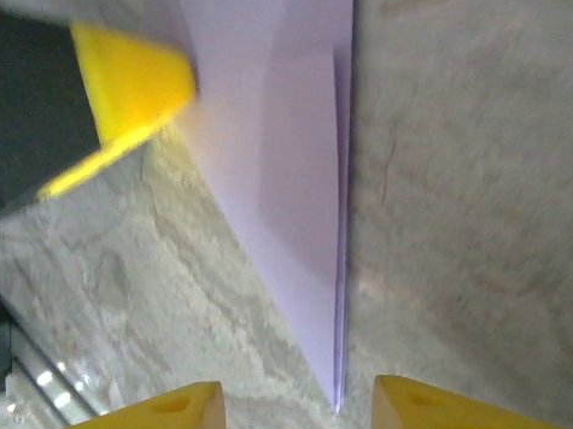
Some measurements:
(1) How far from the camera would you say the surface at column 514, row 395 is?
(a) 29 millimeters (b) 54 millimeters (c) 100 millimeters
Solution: c
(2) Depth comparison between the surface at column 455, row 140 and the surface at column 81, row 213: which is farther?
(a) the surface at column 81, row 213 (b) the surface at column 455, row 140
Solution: a
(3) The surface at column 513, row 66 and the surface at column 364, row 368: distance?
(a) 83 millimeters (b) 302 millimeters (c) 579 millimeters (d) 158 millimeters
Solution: a
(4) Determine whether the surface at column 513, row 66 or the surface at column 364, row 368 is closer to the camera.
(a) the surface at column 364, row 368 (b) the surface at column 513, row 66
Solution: b
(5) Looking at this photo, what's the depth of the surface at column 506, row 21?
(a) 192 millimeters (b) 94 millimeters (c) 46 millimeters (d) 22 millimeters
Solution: b
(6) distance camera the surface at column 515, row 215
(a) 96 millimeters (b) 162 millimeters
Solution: a
